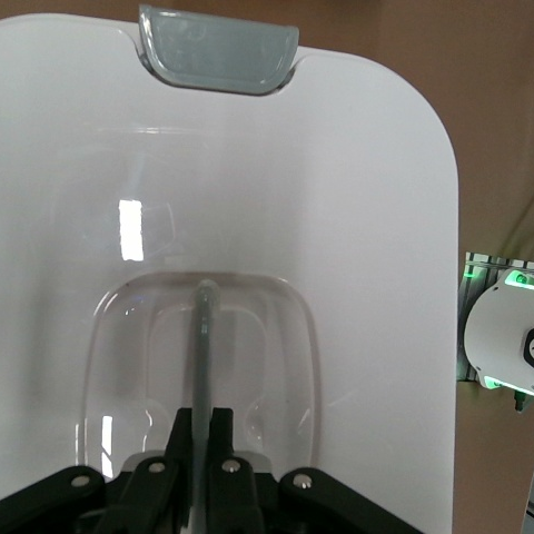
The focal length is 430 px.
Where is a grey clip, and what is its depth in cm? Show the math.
Pixel: (196, 50)
Edge pixels: (143, 43), (290, 64)
Size in the image = sqrt((290 - 143)**2 + (64 - 43)**2) = 148 px
Real size ~ 6.0 cm
Distance = focal length * real size / size in the image = 430 * 6.0 / 148 = 17.4 cm
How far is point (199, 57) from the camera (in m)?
0.172
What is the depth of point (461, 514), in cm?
69.8
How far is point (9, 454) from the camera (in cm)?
17.2
